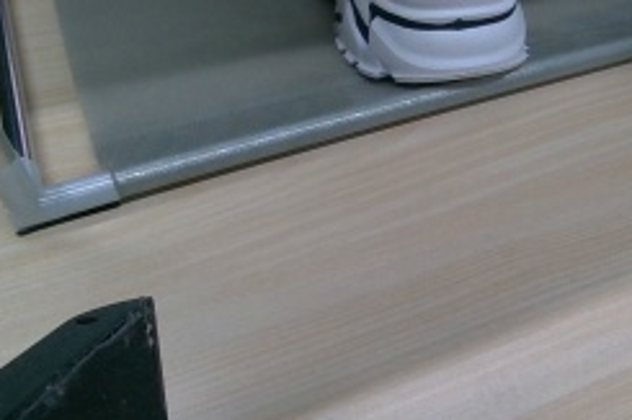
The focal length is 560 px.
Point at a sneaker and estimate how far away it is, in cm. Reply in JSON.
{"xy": [424, 29], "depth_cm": 22.3}
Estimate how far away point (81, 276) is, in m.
0.185
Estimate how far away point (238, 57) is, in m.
0.255
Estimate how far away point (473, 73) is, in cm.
23.1
